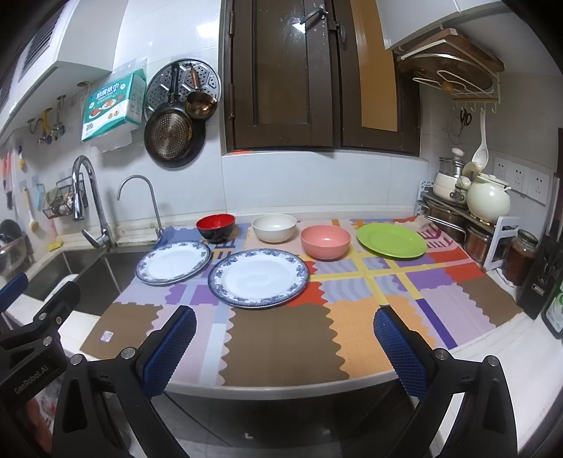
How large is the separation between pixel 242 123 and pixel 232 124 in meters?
0.036

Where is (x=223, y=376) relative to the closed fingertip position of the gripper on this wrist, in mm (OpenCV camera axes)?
(-84, 146, 119)

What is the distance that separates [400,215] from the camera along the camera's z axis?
0.726 metres

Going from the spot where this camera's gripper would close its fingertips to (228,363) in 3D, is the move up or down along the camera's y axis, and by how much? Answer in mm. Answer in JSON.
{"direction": "down", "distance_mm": 136}

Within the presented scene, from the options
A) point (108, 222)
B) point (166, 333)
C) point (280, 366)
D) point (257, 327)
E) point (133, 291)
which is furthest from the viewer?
point (108, 222)

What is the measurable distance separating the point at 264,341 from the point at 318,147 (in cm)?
57.6

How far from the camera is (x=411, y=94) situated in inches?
23.13

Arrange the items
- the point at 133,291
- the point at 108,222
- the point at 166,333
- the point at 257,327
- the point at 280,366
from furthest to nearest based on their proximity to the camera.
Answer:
the point at 108,222 → the point at 133,291 → the point at 257,327 → the point at 280,366 → the point at 166,333

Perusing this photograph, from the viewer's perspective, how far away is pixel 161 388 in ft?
0.205

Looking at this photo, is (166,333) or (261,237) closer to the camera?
(166,333)

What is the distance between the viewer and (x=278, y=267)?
0.488 meters

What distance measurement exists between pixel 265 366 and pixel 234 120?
2.275 feet

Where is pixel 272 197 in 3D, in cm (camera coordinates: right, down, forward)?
(-3.9, -14.5, 69.3)

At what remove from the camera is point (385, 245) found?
56.7 cm

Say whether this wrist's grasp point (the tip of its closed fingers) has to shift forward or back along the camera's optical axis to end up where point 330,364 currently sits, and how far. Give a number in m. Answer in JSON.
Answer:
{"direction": "forward", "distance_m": 0.135}

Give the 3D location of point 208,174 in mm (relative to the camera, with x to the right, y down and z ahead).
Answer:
(-244, -217, 643)

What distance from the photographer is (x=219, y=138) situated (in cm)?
59.4

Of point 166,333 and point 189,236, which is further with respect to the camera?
point 189,236

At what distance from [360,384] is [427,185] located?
726mm

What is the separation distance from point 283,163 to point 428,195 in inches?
20.38

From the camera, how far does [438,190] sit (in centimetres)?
58.3

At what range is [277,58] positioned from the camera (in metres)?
0.510

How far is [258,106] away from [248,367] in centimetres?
71.2

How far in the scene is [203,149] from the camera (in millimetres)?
606

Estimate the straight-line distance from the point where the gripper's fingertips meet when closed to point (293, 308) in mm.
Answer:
257

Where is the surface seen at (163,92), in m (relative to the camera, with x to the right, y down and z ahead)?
(-0.389, -0.482, 0.491)

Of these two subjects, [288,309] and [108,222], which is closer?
[288,309]
